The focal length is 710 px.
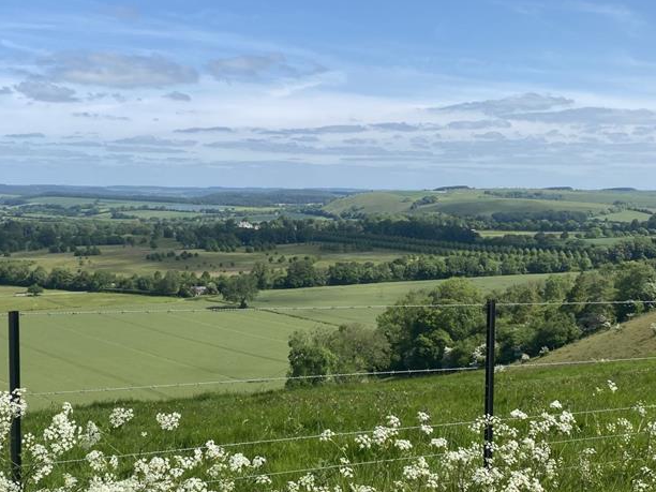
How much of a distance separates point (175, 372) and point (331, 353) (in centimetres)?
1362

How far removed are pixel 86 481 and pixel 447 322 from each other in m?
48.1

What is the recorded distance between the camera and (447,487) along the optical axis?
535cm

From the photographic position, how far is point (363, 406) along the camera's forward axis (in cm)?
1442

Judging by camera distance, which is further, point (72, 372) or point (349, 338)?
point (349, 338)

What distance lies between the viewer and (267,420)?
12.7 m

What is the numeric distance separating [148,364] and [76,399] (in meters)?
13.7

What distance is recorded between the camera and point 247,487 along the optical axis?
5872 mm

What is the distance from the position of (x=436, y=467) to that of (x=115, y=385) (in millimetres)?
36461

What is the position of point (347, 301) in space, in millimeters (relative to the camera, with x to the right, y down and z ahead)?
(2124, 6126, 77493)

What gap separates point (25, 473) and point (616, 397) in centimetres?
1217

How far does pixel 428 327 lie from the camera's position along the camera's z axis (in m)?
53.6

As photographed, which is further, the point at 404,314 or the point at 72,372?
the point at 404,314

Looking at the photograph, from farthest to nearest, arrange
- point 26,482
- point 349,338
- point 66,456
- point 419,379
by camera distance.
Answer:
point 349,338 > point 419,379 > point 66,456 > point 26,482

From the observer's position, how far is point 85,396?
115 feet

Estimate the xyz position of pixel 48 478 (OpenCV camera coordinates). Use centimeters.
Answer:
(-297, 248, 745)

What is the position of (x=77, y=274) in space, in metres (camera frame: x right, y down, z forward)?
(-25.69, 3.03, 72.41)

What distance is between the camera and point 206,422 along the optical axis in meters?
12.9

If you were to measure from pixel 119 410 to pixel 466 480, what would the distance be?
8.43ft

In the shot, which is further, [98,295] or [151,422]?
[98,295]

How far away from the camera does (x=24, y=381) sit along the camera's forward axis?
41.0m

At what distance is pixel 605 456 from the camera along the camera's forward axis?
6995mm

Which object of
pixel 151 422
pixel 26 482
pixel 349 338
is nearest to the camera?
pixel 26 482
